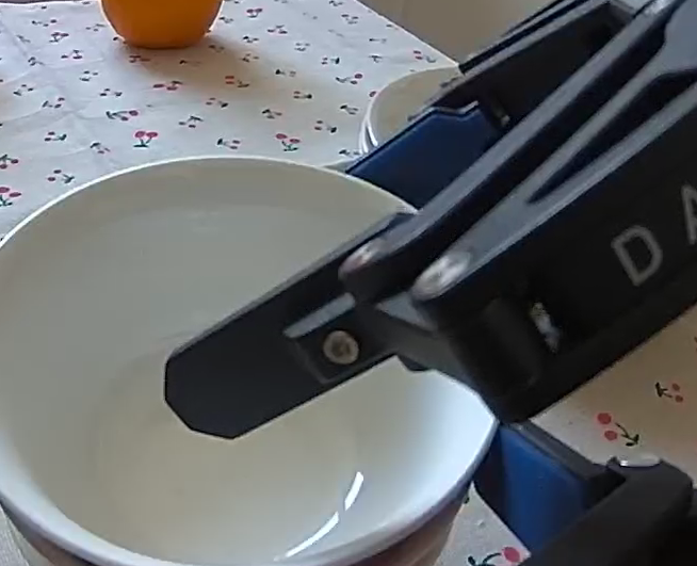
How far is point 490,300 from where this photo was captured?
0.268 ft

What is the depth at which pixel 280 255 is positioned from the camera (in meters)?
0.19

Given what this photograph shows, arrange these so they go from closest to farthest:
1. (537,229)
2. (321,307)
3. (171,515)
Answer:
(537,229)
(321,307)
(171,515)

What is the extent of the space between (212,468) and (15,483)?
2.38 inches

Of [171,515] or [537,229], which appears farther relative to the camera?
[171,515]

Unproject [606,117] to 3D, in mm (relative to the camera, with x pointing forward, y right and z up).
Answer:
(86, 30, 18)

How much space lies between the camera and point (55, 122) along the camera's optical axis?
0.40 meters

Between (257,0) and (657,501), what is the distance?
560mm

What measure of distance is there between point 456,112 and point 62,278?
0.342 feet

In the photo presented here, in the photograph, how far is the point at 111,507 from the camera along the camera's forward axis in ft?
0.52

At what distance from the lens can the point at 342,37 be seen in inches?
21.40

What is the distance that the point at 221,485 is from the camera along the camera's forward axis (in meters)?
0.17

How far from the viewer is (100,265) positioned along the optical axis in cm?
18.0

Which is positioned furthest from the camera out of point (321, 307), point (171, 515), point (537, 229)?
point (171, 515)

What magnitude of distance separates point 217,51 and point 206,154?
0.14 meters

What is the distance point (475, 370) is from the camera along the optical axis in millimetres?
85

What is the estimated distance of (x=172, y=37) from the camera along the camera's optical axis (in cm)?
47.8

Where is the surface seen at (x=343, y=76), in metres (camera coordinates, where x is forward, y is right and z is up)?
(0.491, -0.001, 0.130)

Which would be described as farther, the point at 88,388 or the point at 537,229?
the point at 88,388

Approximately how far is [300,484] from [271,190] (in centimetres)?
7.1

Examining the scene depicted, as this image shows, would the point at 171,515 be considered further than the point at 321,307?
Yes

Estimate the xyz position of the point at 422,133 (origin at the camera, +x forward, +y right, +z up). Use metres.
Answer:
(0.198, 0.019, 0.037)
